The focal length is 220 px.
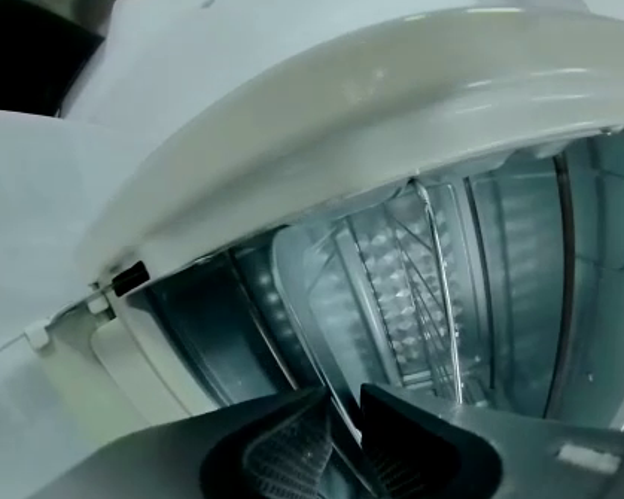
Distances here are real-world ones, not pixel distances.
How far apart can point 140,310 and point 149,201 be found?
5.2 centimetres

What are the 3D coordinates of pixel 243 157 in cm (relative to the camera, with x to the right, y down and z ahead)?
(-1.4, -1.8, 4.3)

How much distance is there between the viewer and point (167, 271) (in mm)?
61

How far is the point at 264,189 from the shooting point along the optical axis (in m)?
0.05

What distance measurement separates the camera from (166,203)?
2.01 inches

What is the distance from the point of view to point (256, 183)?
4.6 centimetres

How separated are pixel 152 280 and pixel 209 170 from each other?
4.2 centimetres

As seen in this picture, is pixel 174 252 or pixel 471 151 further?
pixel 174 252

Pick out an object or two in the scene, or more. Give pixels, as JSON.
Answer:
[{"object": "wire rack", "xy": [444, 304]}]

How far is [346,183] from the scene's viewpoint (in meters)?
0.04

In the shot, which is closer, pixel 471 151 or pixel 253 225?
pixel 471 151

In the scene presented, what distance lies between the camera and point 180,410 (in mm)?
76

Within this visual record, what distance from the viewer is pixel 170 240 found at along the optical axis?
0.06 m

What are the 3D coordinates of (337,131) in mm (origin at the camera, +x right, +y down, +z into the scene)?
(4, -21, 39)

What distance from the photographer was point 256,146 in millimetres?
42

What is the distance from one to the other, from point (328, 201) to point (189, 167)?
0.03m
